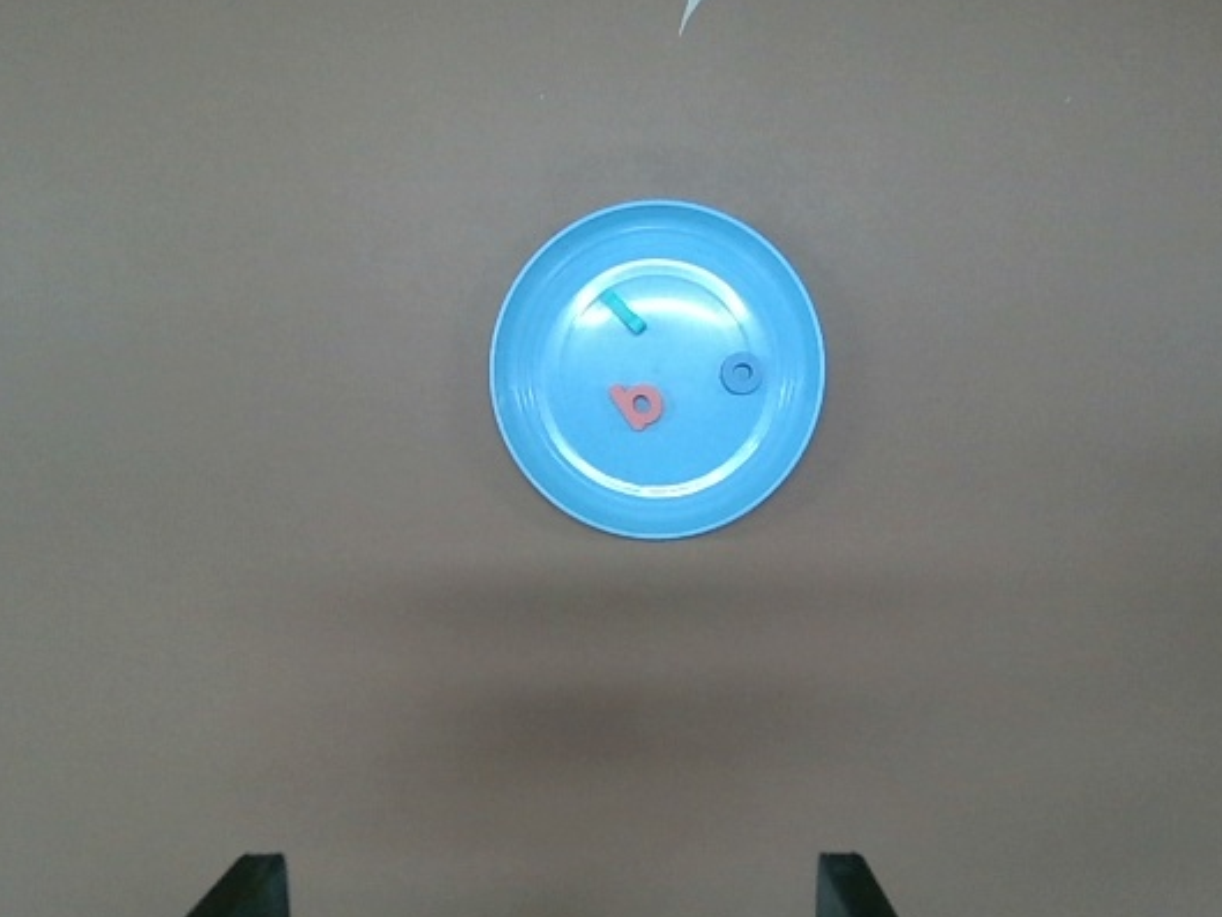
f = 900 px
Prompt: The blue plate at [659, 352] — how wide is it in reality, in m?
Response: 0.195 metres

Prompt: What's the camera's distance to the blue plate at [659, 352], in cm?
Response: 54.5 centimetres

